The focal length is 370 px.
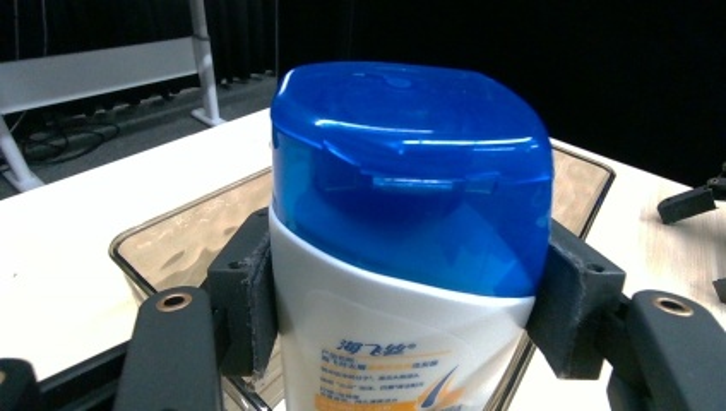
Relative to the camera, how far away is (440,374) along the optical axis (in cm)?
7.2

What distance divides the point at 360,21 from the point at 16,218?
140.7 centimetres

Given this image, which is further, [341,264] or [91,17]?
[91,17]

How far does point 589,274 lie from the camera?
0.068 metres

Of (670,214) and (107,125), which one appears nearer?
(670,214)

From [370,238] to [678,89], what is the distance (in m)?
0.937

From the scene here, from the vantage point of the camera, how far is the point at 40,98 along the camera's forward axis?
1.204 metres

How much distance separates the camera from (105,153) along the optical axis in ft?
4.800

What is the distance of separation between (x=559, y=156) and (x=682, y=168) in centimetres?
68.4

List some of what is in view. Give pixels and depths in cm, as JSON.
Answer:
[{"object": "bottle", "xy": [403, 257], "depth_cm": 6.0}, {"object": "bin", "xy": [170, 249], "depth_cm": 17.1}]

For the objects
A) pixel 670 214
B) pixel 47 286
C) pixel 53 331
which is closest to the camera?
pixel 53 331

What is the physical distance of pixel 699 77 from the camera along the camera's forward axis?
27.53 inches

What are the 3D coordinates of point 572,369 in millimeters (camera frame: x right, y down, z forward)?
(42, 33, 74)

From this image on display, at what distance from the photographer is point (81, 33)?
1.463m

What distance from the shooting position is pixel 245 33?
2.066 metres

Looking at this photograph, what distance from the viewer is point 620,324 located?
6.7cm

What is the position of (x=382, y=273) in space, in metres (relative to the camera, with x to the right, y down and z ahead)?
(0.003, 0.011, 0.061)

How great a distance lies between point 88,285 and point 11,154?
4.433 ft
